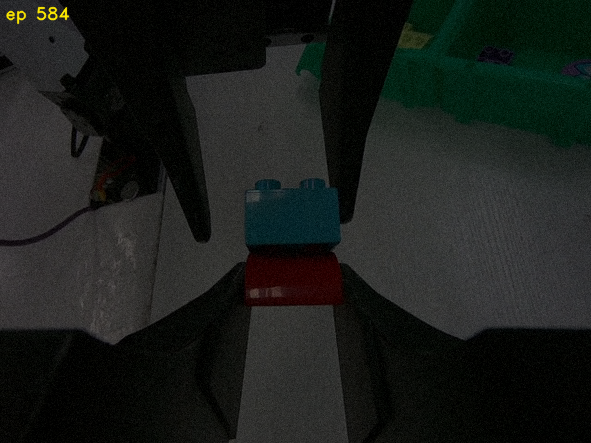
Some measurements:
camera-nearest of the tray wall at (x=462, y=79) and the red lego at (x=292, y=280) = The red lego
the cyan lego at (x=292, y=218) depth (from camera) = 119mm
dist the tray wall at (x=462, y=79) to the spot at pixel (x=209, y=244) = 306mm
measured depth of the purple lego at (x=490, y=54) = 368mm
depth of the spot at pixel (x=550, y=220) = 308mm
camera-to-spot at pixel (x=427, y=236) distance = 339mm
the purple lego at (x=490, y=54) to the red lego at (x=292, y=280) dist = 374mm
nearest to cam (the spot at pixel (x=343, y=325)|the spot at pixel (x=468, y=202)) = The spot at pixel (x=343, y=325)
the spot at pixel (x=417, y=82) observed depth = 355mm
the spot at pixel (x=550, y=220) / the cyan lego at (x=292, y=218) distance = 291mm
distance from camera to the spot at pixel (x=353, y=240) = 362mm
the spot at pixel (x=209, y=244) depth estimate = 420mm
